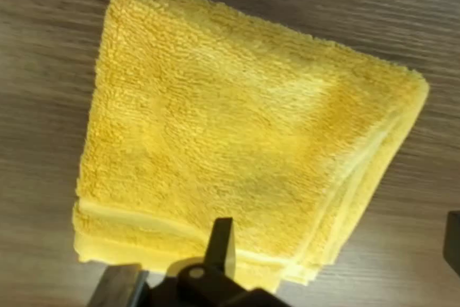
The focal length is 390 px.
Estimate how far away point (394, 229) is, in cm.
28.6
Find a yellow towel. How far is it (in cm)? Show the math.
Pixel: (250, 124)
Endpoints: (89, 120), (386, 167)
Size in pixels = √((386 − 89)² + (167 − 120)²) = 301 px
Actual size ≈ 16.1 cm
Distance from the camera = focal length × actual size / size in pixels = 390 × 16.1 / 301 = 20.9 cm
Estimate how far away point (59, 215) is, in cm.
26.9
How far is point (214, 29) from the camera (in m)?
0.18
